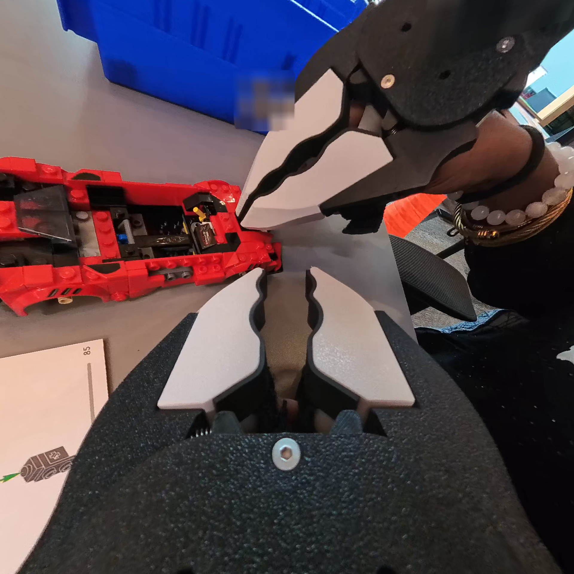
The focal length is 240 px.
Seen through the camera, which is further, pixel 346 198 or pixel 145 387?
pixel 346 198

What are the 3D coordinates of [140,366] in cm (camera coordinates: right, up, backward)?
(-4.5, -2.4, -7.3)

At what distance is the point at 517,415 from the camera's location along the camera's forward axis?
0.173 metres

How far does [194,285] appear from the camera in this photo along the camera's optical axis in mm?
152

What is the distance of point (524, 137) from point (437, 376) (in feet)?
0.484

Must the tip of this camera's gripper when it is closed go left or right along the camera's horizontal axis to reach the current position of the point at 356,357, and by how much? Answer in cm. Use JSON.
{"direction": "right", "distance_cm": 2.2}

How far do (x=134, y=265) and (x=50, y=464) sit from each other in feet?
0.276

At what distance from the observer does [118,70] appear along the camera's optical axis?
0.188 meters

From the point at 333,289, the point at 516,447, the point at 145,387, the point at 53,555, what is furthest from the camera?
the point at 516,447

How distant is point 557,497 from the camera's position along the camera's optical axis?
145 mm

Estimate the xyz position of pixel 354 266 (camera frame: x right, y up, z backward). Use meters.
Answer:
(0.065, 0.020, -0.232)

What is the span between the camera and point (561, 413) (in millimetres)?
157

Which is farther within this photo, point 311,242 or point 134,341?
point 311,242

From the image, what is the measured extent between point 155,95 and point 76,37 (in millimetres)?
75

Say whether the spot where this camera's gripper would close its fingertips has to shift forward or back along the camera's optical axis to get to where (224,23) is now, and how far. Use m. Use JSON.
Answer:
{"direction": "forward", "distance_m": 0.027}

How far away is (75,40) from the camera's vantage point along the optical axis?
0.199 m

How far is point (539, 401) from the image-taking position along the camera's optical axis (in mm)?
168

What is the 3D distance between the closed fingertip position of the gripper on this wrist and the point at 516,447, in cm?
19.8

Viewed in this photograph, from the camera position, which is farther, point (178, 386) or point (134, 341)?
point (134, 341)

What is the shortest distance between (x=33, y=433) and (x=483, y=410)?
0.891 feet

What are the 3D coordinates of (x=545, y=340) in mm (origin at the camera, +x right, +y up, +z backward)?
(199, -41, -186)

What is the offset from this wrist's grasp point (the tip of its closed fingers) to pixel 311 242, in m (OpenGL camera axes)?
(0.022, 0.032, -0.075)

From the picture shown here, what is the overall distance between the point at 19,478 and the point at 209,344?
89 millimetres

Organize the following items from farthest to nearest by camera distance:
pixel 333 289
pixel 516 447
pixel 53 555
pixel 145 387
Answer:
pixel 516 447, pixel 333 289, pixel 145 387, pixel 53 555

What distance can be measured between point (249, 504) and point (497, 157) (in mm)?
183

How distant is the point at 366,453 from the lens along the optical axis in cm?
4.9

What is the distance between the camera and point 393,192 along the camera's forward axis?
0.373 feet
